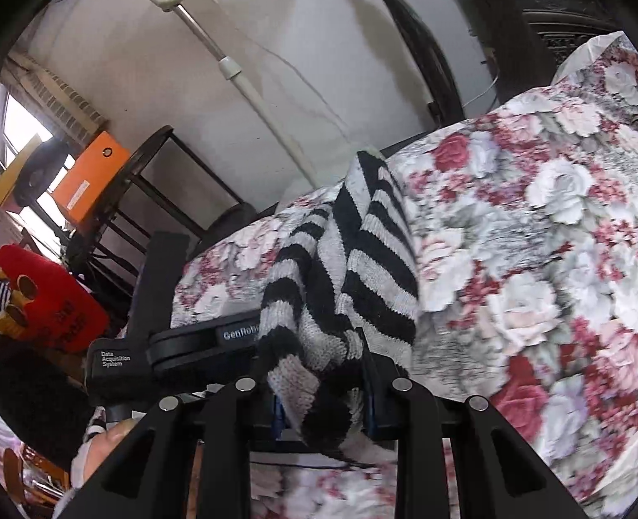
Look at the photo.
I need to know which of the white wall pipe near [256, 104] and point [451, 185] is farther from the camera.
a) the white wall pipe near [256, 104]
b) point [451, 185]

a

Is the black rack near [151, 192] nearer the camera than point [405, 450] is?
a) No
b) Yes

a

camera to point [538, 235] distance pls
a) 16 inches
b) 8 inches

b

